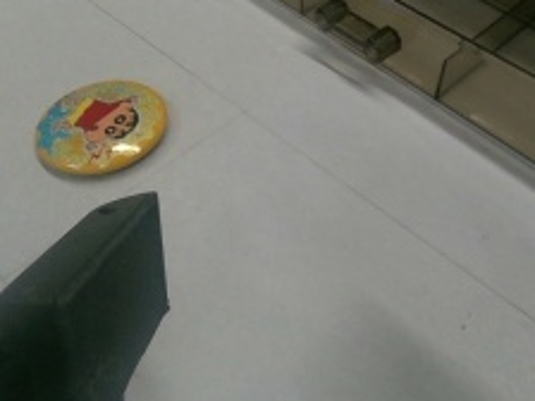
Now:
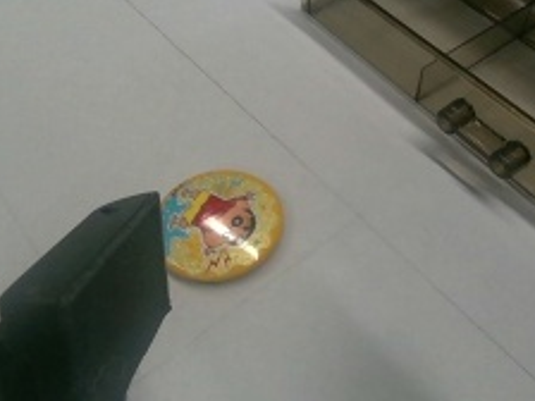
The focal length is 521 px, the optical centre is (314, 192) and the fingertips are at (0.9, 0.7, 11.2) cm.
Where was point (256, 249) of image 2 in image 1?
[139, 141]
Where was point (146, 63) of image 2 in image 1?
out of view
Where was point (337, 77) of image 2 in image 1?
[227, 0]
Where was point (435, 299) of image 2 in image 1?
[317, 174]
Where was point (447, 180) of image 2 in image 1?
[332, 77]
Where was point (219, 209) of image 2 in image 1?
[102, 110]
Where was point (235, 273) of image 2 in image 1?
[117, 163]
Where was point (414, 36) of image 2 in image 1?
out of view
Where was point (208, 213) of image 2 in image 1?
[92, 115]
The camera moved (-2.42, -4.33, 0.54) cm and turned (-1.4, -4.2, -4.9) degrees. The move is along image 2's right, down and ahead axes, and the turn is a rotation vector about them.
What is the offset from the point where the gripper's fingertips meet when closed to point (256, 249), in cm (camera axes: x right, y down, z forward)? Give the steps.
Same point in image 1: (139, 141)
Lens distortion: small
Without the rotation = (139, 141) rotated by (1.4, 4.2, 4.9) degrees = (185, 116)
Shift in y = 116 - 249 = -133 px
Pixels from centre = 116 - 192 = -76 px
Depth = (focal length × move down - pixels from centre × move ahead) / shift = (521 × (-4.33) - (-76) × 0.54) / (-133) = (-2255.93 - (-41.04)) / (-133) = -2214.89 / (-133) = 16.7 cm
Right of the camera = (x - centre x) × depth / focal length = (256 - 314) × 16.7 / 521 = -1.9 cm
Down from the camera = (y - centre y) × depth / focal length = (249 - 192) × 16.7 / 521 = 1.8 cm
From the fingertips = (right, down, depth) - fingertips = (-1.9, 1.8, 16.7) - (0.9, 0.7, 11.2) = (-2.8, 1.1, 5.5) cm
Would closing now pinch that exact spot? no
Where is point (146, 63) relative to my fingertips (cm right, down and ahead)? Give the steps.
Same point in image 1: out of view, so can't triangulate
Depth ≈ 22.6 cm
Right of the camera = (x - centre x) × depth / focal length = (146 - 314) × 22.6 / 521 = -7.3 cm
Down from the camera = (y - centre y) × depth / focal length = (63 - 192) × 22.6 / 521 = -5.6 cm
From the fingertips = (right, down, depth) - fingertips = (-7.3, -5.6, 22.6) - (0.9, 0.7, 11.2) = (-8.2, -6.3, 11.4) cm
Would closing now pinch that exact spot? no
